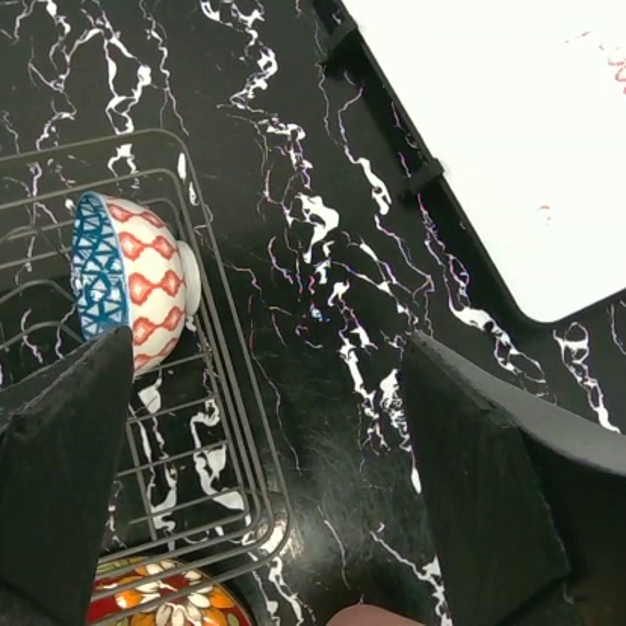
Query: After the wrist spins the camera 360 degrees about its viewing axis, where does the blue patterned bowl at (x=135, y=277) appear, left or right?
Result: left
Query: If the arm reached for the image centre instead of the blue patterned bowl at (x=135, y=277), which way would it need to shift to reach the blue patterned bowl at (x=135, y=277), right or left?
Result: left
